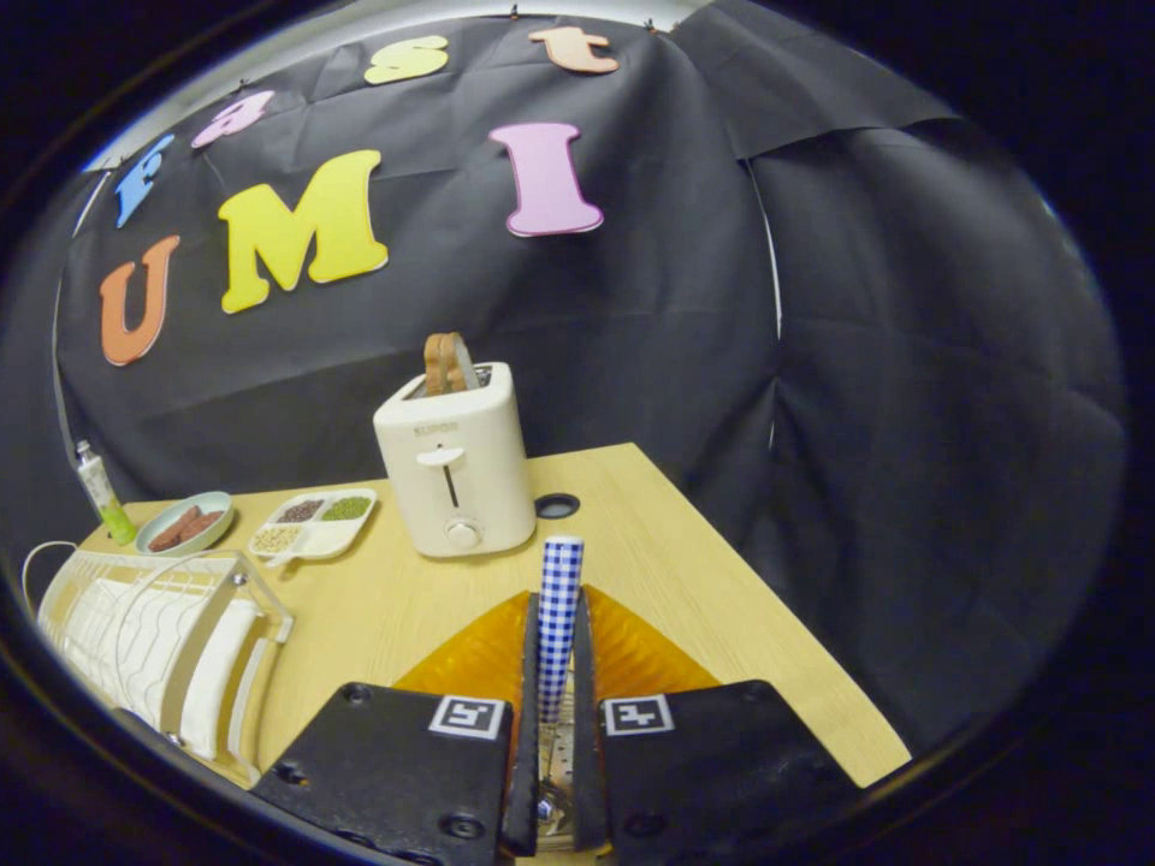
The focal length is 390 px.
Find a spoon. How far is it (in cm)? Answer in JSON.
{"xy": [558, 614], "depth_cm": 10.9}
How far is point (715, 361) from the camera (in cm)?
68.1
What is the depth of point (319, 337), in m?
0.541
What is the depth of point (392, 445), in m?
0.296
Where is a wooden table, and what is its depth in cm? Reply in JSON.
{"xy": [692, 565], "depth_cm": 29.5}
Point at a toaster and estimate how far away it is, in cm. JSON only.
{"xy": [457, 472], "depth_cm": 30.0}
